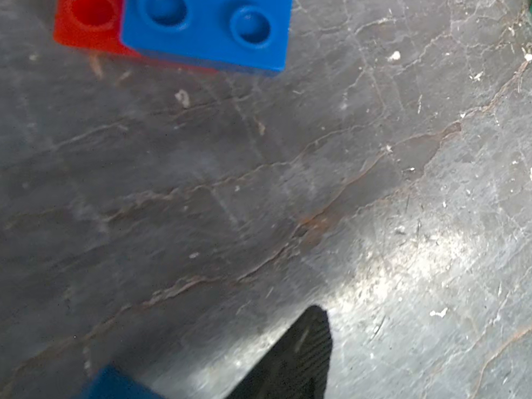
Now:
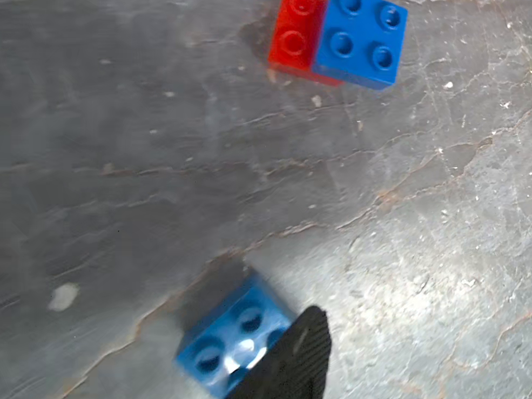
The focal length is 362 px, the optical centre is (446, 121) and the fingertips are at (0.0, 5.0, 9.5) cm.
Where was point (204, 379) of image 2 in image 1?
out of view
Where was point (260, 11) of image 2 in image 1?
out of view
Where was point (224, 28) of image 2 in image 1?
out of view
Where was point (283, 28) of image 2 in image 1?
out of view
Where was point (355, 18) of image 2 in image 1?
out of view
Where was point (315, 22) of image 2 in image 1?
out of view
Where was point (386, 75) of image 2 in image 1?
[265, 54]
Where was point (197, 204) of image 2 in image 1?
out of view
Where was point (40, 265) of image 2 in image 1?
out of view
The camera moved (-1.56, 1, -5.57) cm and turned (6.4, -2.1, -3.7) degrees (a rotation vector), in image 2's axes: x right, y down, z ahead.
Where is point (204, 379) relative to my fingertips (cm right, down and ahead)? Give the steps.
Same point in image 1: out of view, so can't triangulate
Estimated depth ≈ 12.7 cm
Right of the camera ≈ -8.5 cm
Down from the camera ≈ 8.5 cm
From the fingertips = (right, down, depth) - fingertips = (-8.5, 8.5, 12.7) - (0.0, 5.0, 9.5) = (-8.5, 3.5, 3.2) cm
Between the fingers? no
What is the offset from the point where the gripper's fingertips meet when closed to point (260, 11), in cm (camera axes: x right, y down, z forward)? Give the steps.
Same point in image 1: out of view, so can't triangulate
Estimated depth ≈ 16.1 cm
Right of the camera ≈ -8.3 cm
Down from the camera ≈ -4.6 cm
From the fingertips = (right, down, depth) - fingertips = (-8.3, -4.6, 16.1) - (0.0, 5.0, 9.5) = (-8.3, -9.6, 6.6) cm
Between the fingers? no
